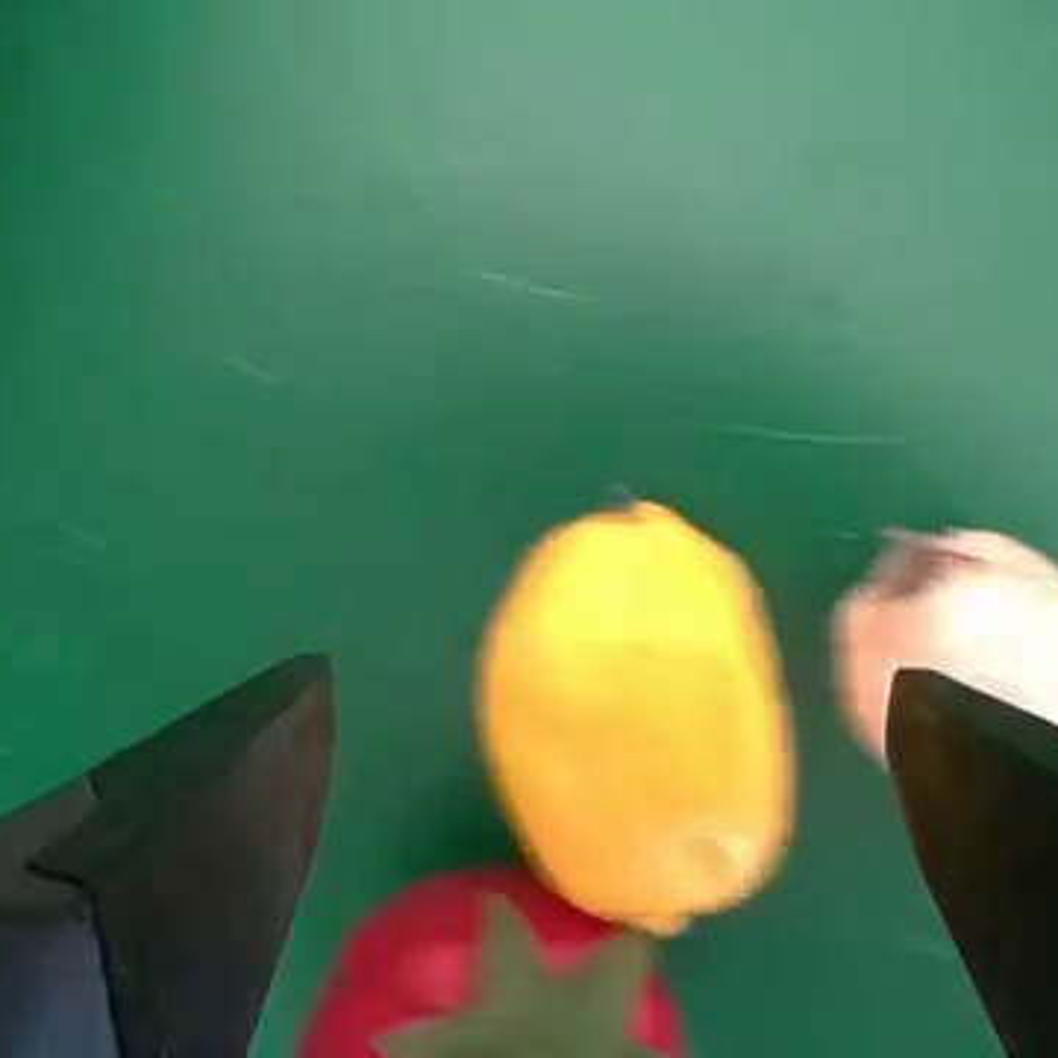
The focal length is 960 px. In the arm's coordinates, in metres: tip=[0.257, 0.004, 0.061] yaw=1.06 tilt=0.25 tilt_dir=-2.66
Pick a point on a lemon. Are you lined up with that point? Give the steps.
Lemon: at (639, 715)
Going straight down, the gripper lands at: (649, 620)
Error right in the picture ~ 0.000 m
Error up in the picture ~ -0.014 m
Picture right, in the arm's axes = (cos(yaw), sin(yaw)) = (cos(1.06), sin(1.06)) = (0.489, 0.872)
Picture up, in the arm's axes = (-sin(yaw), cos(yaw)) = (-0.872, 0.489)
Move = error right * picture right + error up * picture up = 0.000 * (0.489, 0.872) + (-0.014) * (-0.872, 0.489) = (0.012, -0.007) m
Goal = tip + move = (0.257, 0.004) + (0.012, -0.007) = (0.269, -0.003) m
Length of the move = sqrt(0.012**2 + (-0.007)**2) = 0.014 m
Lined up (within 0.02 m)? 0.014 < 0.02, so yes
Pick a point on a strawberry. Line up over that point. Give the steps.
Strawberry: at (483, 985)
Going straight down, the gripper lands at: (649, 620)
Error right in the picture ~ -0.022 m
Error up in the picture ~ -0.057 m
Picture right, in the arm's axes = (cos(yaw), sin(yaw)) = (cos(1.06), sin(1.06)) = (0.489, 0.872)
Picture up, in the arm's axes = (-sin(yaw), cos(yaw)) = (-0.872, 0.489)
Move = error right * picture right + error up * picture up = -0.022 * (0.489, 0.872) + (-0.057) * (-0.872, 0.489) = (0.039, -0.047) m
Goal = tip + move = (0.257, 0.004) + (0.039, -0.047) = (0.296, -0.043) m
Length of the move = sqrt(0.039**2 + (-0.047)**2) = 0.061 m
Lined up to begin with (within 0.02 m)? 0.061 >= 0.02, so no
